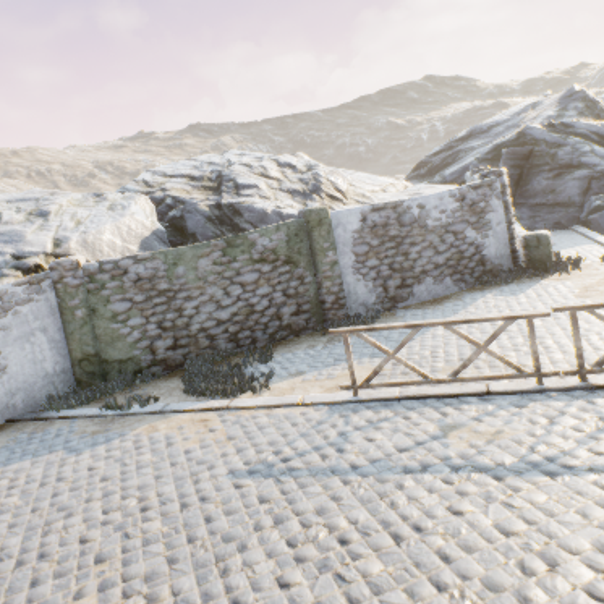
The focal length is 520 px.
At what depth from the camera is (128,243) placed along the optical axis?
583 inches

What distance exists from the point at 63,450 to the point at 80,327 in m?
3.35

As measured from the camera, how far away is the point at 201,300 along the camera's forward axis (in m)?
12.9

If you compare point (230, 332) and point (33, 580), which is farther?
point (230, 332)

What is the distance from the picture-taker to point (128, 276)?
12178 millimetres

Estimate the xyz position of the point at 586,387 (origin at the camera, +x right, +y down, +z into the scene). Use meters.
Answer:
(4.20, 1.20, 8.23)

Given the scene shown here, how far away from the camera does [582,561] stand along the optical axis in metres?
5.15

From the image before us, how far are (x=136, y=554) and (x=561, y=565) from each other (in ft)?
14.4

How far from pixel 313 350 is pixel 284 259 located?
2528mm

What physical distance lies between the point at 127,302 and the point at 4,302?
2.64 meters

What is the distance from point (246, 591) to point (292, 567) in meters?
0.51

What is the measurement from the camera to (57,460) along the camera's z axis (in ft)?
29.8

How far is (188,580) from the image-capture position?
5731 mm

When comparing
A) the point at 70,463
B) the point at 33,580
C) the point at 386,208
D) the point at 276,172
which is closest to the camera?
the point at 33,580

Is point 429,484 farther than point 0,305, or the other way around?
point 0,305

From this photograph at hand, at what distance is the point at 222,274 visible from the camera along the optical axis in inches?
510

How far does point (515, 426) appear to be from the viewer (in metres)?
7.58

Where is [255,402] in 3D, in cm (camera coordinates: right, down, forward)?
(-91, 179, 989)

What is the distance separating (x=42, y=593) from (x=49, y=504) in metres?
2.00

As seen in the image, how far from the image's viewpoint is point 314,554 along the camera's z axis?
5795 mm

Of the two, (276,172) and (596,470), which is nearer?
(596,470)

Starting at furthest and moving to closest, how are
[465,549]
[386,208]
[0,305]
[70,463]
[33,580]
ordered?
[386,208] → [0,305] → [70,463] → [33,580] → [465,549]

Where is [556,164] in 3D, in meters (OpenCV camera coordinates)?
(11.12, -6.19, 22.94)
